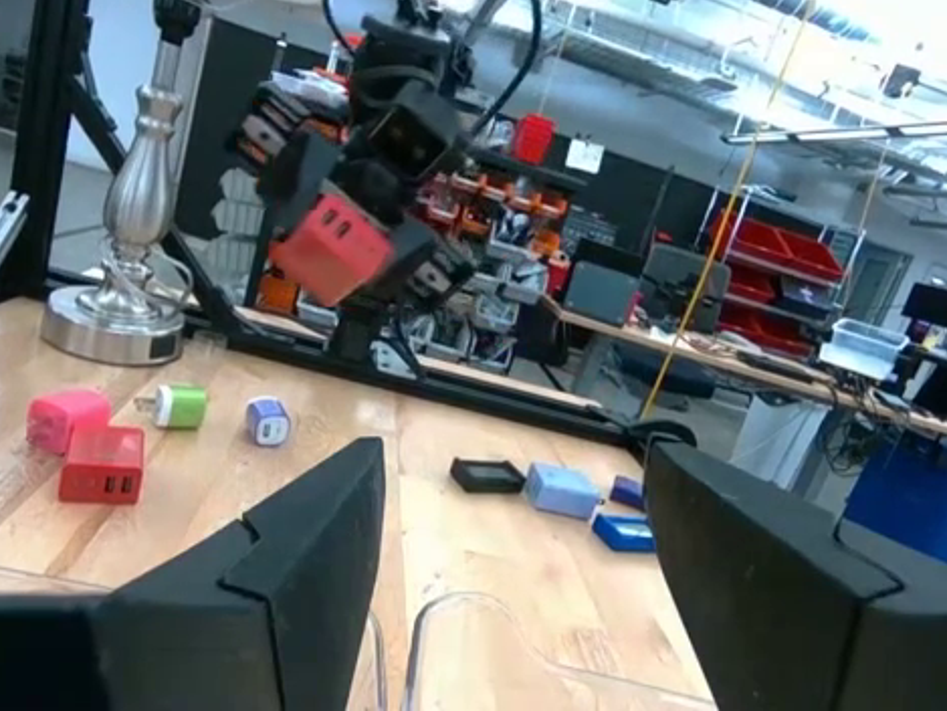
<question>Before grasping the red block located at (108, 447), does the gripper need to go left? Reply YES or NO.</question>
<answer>YES</answer>
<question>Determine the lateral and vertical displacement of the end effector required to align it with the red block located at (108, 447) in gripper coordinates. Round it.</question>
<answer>22 cm to the left and 14 cm down</answer>
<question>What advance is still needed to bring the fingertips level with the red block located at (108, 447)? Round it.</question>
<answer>about 26 cm</answer>
